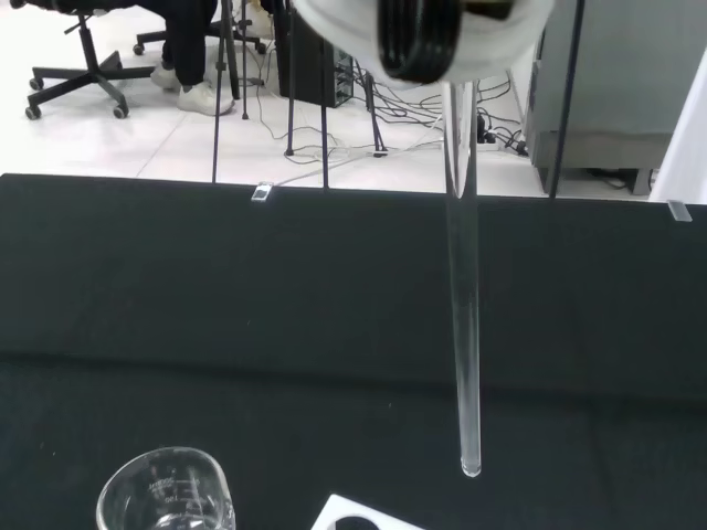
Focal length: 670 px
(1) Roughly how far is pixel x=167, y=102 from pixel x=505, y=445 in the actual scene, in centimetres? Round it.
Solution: They're about 308 centimetres apart.
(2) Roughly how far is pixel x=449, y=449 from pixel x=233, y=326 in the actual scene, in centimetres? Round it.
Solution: They're about 23 centimetres apart.
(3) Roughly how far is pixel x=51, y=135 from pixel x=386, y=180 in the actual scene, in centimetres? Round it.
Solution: They're about 150 centimetres apart.
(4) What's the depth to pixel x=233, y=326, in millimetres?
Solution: 621 millimetres or so.
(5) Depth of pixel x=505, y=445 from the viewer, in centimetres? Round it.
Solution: Its depth is about 51 centimetres.
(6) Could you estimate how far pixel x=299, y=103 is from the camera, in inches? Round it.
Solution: The camera is 128 inches from pixel x=299, y=103.
